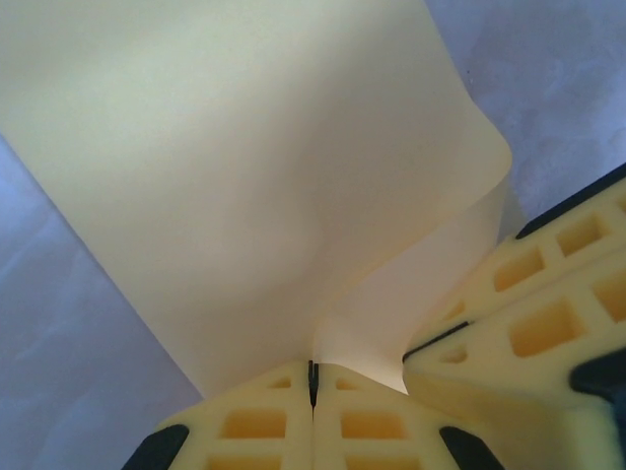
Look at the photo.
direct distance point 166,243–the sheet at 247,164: 2.4 cm
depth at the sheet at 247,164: 8.9 cm
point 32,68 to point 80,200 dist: 2.6 cm
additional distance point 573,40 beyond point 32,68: 4.6 cm
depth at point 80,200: 7.8 cm
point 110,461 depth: 8.2 cm
